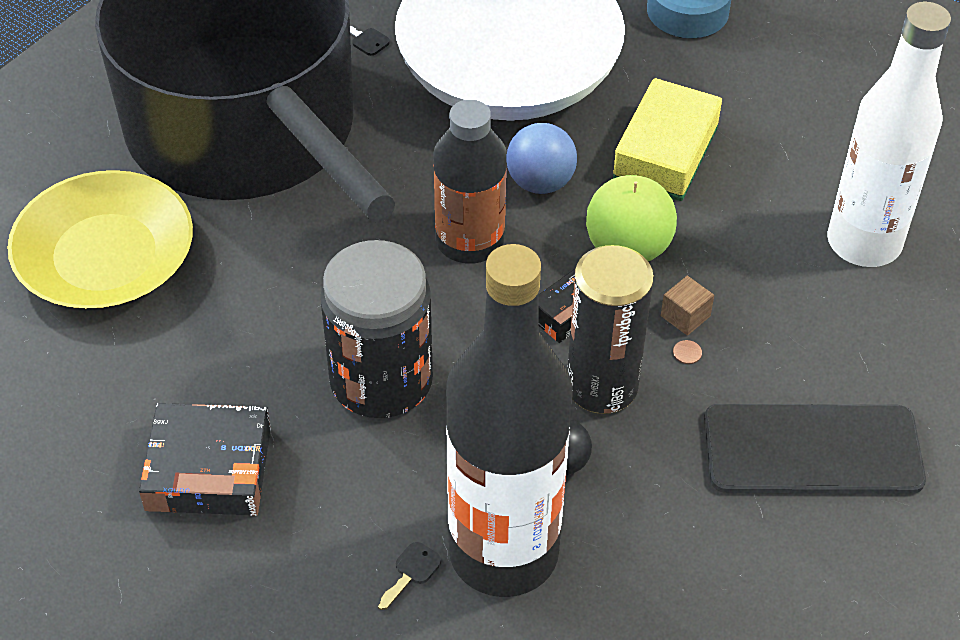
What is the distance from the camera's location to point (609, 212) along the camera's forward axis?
125.7 centimetres

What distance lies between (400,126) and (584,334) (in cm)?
33.3

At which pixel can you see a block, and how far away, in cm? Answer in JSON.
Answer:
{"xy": [687, 305], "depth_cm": 123.9}

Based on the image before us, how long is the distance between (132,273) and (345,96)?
225 millimetres

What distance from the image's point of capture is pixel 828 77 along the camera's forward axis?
1.43m

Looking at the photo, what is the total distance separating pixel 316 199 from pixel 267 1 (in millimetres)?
200

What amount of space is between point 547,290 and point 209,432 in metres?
0.28

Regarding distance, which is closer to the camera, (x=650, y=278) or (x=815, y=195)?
(x=650, y=278)

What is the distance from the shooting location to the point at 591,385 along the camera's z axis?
3.878 ft

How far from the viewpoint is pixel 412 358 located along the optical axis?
1.16 meters

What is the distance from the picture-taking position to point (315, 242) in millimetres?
1312

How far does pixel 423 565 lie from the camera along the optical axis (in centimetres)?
112.7

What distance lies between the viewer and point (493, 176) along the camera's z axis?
123.0 centimetres

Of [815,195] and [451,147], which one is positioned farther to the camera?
[815,195]

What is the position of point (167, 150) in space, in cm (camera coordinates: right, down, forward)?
(-24.7, -13.4, 130.7)

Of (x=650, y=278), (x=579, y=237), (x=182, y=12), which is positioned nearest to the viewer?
(x=650, y=278)

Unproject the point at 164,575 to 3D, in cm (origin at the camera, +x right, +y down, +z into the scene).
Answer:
(-21.4, 17.4, 112.5)

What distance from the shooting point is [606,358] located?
1153mm

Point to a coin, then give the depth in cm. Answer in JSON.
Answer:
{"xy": [687, 352], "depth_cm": 124.3}
